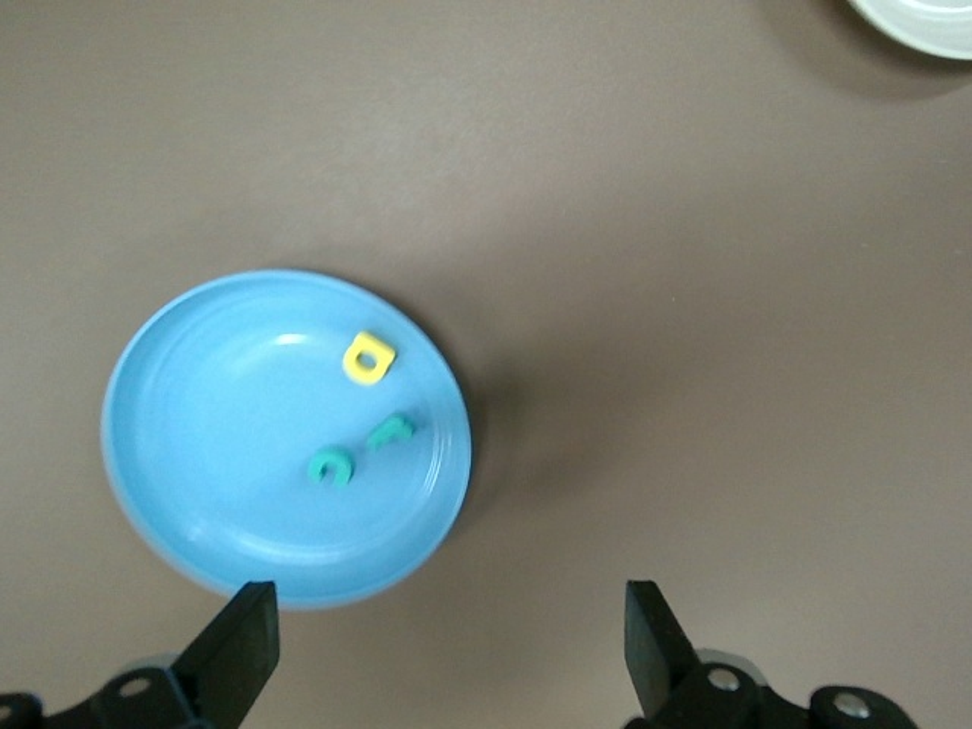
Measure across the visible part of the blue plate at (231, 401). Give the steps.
Real size: about 19.7 cm
Edges: (107, 395), (468, 478)
Size in the image = sqrt((468 - 107)^2 + (478 - 395)^2) = 370 px
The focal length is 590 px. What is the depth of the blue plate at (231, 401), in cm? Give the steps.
Distance from the camera = focal length * real size / size in the image = 590 * 19.7 / 370 = 31.4 cm
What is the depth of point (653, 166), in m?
0.32
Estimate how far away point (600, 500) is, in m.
0.37
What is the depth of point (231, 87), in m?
0.29
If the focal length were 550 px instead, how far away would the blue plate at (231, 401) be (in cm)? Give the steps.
Distance from the camera = focal length * real size / size in the image = 550 * 19.7 / 370 = 29.3 cm
